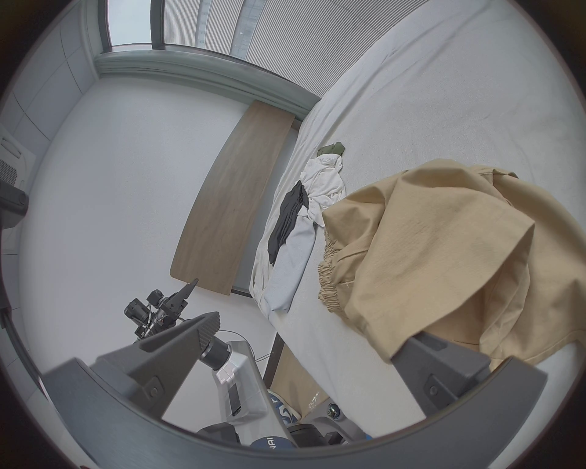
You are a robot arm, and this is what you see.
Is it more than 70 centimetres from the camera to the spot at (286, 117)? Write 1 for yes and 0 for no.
1
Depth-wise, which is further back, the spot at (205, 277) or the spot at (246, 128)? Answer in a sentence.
Ranking the spot at (205, 277) and the spot at (246, 128) by depth, the farther comes out as the spot at (246, 128).
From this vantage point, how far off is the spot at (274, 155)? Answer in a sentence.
The distance from the camera to the spot at (274, 155) is 108.4 centimetres.
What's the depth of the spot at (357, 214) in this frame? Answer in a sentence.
The spot at (357, 214) appears at a camera distance of 19.2 centimetres.
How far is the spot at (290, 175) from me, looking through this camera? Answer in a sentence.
In this image, the depth of the spot at (290, 175) is roughly 83.9 centimetres.
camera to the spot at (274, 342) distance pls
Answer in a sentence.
The spot at (274, 342) is at a depth of 106.3 centimetres.
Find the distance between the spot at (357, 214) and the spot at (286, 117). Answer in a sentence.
The distance of the spot at (357, 214) from the spot at (286, 117) is about 137.8 centimetres.
